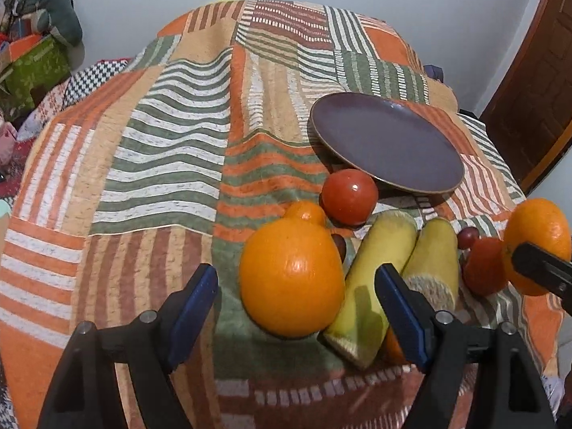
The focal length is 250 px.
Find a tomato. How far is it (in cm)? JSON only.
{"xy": [351, 193], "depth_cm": 18.4}
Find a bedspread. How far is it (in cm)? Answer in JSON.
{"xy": [152, 179], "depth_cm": 19.1}
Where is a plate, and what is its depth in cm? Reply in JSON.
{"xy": [377, 135], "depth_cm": 28.0}
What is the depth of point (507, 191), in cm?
28.2
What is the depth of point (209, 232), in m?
0.164
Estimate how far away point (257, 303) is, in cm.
11.2
